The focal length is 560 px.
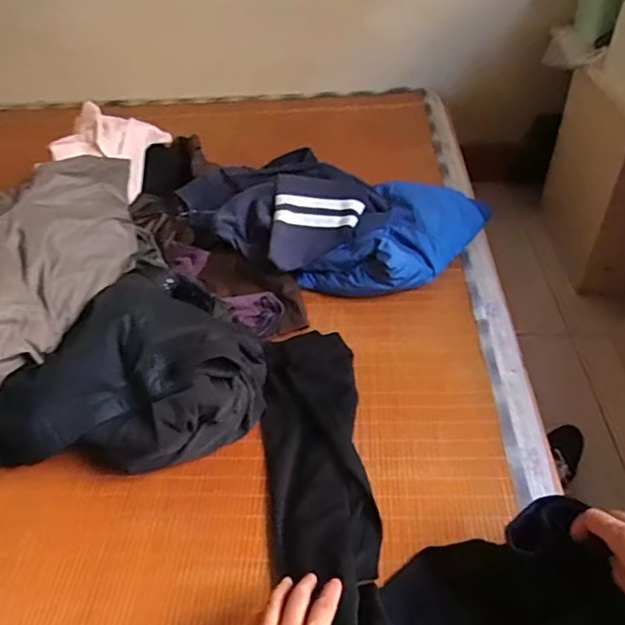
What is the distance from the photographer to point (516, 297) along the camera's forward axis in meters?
1.606

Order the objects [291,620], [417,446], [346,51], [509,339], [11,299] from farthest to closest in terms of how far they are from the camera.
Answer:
[346,51]
[509,339]
[417,446]
[11,299]
[291,620]

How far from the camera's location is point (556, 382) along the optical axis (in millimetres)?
1358

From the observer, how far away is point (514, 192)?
1842mm

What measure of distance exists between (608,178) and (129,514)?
137.1cm

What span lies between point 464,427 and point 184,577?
1.445ft

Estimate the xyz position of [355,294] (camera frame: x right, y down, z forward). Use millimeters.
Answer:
(79, -33, 1041)

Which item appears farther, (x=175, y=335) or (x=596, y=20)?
(x=596, y=20)

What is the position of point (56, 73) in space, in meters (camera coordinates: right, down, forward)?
(-0.937, -0.876, 2.055)

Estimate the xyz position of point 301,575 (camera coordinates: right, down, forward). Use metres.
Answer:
(-0.012, 0.296, 0.631)

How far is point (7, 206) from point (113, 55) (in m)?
1.538

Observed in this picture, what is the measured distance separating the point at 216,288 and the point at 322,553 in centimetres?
58.6

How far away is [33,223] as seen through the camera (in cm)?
78.3

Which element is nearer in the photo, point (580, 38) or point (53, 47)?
point (580, 38)

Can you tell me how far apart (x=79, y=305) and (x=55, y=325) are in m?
0.054

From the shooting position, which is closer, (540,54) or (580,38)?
(580,38)

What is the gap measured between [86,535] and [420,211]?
0.820 meters

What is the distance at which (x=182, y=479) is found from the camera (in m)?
0.797

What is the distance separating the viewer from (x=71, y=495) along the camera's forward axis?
0.779m

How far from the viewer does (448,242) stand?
1.088 m

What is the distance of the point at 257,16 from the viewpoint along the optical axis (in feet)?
6.485

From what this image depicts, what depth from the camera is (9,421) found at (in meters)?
0.783

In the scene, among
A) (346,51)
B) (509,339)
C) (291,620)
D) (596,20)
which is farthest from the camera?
(346,51)
